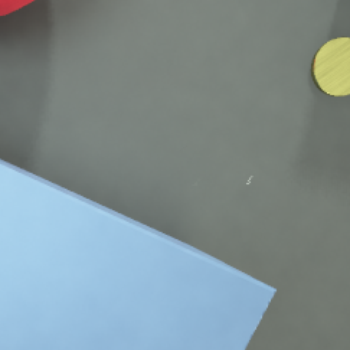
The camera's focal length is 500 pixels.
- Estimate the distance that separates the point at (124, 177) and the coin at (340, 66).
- Approximately 79 millimeters
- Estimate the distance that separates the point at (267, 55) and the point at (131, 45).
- Approximately 45 millimeters
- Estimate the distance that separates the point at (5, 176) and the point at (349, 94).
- Approximately 129 millimeters
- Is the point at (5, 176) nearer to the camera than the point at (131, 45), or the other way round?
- The point at (5, 176)
